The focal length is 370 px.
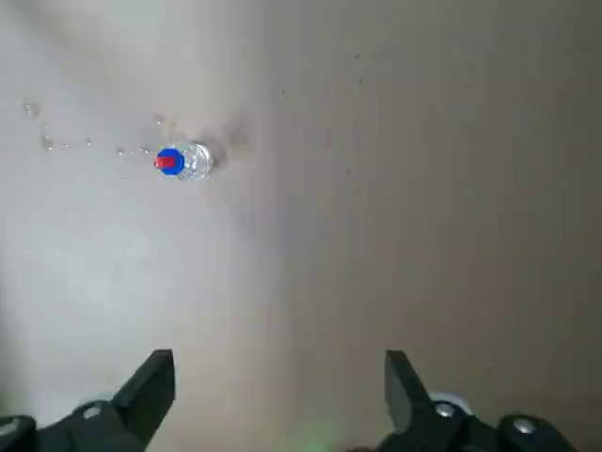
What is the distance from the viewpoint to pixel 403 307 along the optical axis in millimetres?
606

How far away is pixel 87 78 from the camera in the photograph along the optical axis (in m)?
0.572

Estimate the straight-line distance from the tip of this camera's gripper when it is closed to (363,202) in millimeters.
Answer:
446

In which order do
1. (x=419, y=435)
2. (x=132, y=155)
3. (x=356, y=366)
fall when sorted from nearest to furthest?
(x=419, y=435) < (x=132, y=155) < (x=356, y=366)

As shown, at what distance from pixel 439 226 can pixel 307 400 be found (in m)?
0.381

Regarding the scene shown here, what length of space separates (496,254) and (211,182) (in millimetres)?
472

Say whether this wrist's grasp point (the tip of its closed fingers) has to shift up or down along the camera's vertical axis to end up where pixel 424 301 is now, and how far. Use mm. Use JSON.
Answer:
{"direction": "down", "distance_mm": 68}

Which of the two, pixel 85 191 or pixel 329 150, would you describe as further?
pixel 85 191

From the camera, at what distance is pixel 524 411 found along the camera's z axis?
24.59 inches

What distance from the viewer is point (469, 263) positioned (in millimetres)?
585

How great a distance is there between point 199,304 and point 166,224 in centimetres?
14.8

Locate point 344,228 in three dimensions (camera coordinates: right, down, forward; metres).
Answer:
(0.068, 0.001, 0.588)

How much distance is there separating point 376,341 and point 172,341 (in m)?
0.358

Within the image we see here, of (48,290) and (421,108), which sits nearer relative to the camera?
(421,108)

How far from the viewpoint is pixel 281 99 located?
557mm

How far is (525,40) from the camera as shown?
0.522 metres

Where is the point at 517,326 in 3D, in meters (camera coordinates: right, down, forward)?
(0.357, 0.164, 0.599)

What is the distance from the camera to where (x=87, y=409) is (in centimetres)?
9.7

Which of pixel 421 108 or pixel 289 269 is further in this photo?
pixel 289 269

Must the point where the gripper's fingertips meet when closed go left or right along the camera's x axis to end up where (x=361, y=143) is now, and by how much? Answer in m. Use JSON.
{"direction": "right", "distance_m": 0.100}

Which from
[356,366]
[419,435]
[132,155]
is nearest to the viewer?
[419,435]

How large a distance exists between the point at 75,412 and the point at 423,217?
54.7 cm

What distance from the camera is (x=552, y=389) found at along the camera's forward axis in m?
0.615

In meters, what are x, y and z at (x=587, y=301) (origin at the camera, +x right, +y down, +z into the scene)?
(0.462, 0.120, 0.585)

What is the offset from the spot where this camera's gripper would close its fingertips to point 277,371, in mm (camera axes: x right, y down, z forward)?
(-34, 199, 486)

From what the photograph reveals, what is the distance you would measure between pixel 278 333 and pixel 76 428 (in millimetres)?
554

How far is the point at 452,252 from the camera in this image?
584 millimetres
